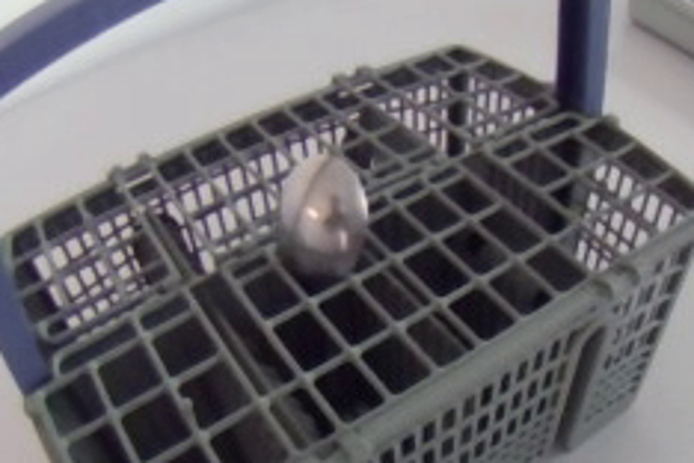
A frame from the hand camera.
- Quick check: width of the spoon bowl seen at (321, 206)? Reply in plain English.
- That'd be about 2.6 cm.
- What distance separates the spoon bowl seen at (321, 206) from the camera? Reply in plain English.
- Roughly 17.8 cm from the viewpoint.
